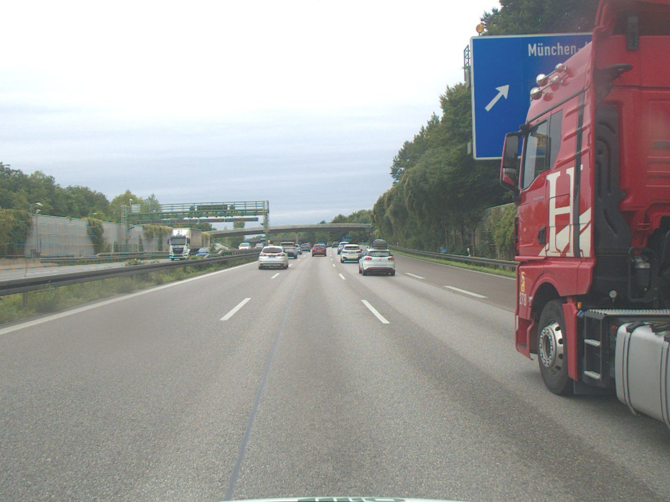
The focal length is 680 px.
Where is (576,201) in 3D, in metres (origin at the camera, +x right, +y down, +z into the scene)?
(2.44, -0.47, 6.90)

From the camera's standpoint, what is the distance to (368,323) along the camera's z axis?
45.0 ft

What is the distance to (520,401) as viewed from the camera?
6.90 meters

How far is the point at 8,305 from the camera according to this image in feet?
50.0

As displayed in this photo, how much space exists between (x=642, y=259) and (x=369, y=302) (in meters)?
13.2

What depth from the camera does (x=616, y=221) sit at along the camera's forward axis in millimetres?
6020

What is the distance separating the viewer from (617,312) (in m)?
5.96

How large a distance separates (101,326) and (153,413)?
6.86 m

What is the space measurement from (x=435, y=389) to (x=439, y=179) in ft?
165

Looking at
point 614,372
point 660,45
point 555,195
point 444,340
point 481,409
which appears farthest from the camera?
point 444,340

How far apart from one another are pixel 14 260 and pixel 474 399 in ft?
185

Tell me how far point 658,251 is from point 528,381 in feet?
8.91

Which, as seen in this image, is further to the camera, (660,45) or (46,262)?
(46,262)

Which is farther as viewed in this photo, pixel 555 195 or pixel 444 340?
pixel 444 340

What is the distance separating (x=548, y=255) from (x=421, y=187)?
61600 mm

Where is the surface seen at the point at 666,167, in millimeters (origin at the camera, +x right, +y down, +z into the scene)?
(2736, -656, 5654)

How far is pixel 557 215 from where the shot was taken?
740 cm

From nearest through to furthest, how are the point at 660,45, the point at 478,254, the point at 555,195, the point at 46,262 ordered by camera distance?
the point at 660,45
the point at 555,195
the point at 478,254
the point at 46,262

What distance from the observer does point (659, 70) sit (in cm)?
571

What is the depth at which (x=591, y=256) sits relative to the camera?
6.51 m

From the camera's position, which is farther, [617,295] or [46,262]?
[46,262]

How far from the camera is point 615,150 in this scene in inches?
237

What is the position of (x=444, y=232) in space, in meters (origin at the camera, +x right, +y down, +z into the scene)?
(11.76, -1.86, 72.67)
